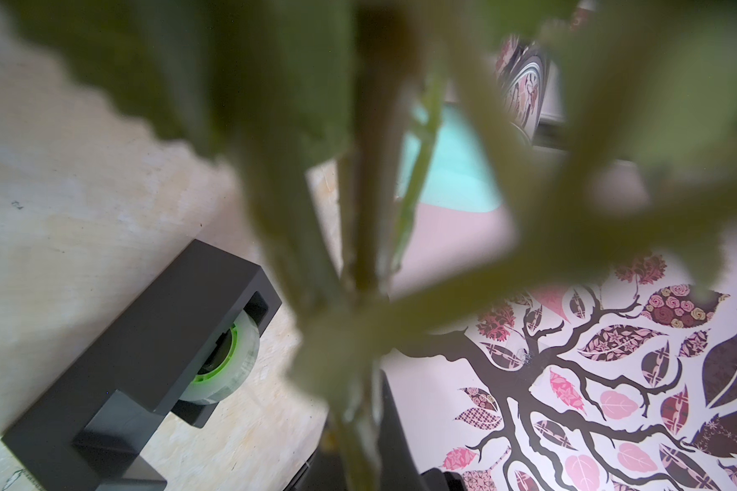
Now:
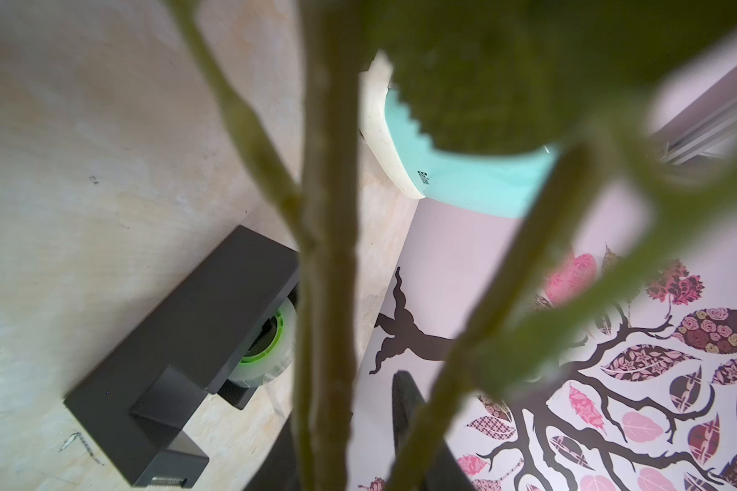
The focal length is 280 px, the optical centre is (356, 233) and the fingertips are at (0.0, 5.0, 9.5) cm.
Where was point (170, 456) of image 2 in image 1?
[116, 486]
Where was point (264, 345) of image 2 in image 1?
[219, 361]
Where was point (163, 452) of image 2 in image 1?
[107, 483]
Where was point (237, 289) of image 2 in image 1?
[191, 305]
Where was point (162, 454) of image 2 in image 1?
[105, 485]
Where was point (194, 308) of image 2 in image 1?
[145, 328]
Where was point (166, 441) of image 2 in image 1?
[119, 469]
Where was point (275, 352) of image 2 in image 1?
[230, 365]
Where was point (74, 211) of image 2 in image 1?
out of view
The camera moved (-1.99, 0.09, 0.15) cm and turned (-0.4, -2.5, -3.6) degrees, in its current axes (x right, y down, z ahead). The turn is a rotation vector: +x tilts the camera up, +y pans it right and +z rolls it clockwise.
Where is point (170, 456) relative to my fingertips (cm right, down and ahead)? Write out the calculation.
Same point in image 1: (116, 486)
Lens distortion: small
Without the rotation = (116, 486) rotated by (0.4, 2.5, 3.6) degrees = (123, 459)
Parallax in x = 123 − 170 = -47 px
Pixels from centre = 123 − 356 = -233 px
Depth = (focal length × move right − pixels from centre × move ahead) / parallax = (280 × (-1.99) − (-233) × 0.15) / (-47) = (-557.2 − (-34.95)) / (-47) = -522.25 / (-47) = 11.1 cm
Right of the camera ≈ -7.4 cm
Down from the camera ≈ 8.4 cm
Offset = (right, down, depth) − fingertips = (-7.4, 8.4, 11.1) − (0.0, 5.0, 9.5) = (-7.4, 3.4, 1.6) cm
If I closed now, would that point be between the fingertips? no
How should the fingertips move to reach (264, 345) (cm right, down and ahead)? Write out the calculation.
Same point in image 1: (219, 361)
Lens distortion: small
Without the rotation = (219, 361) rotated by (0.4, 2.5, 3.6) degrees = (227, 348)
Parallax in x = 227 − 264 = -37 px
Pixels from centre = 227 − 356 = -129 px
Depth = (focal length × move right − pixels from centre × move ahead) / parallax = (280 × (-1.99) − (-129) × 0.15) / (-37) = (-557.2 − (-19.35)) / (-37) = -537.85 / (-37) = 14.5 cm
Right of the camera ≈ -4.8 cm
Down from the camera ≈ 5.5 cm
Offset = (right, down, depth) − fingertips = (-4.8, 5.5, 14.5) − (0.0, 5.0, 9.5) = (-4.8, 0.5, 5.0) cm
If I closed now, would that point be between the fingertips? no
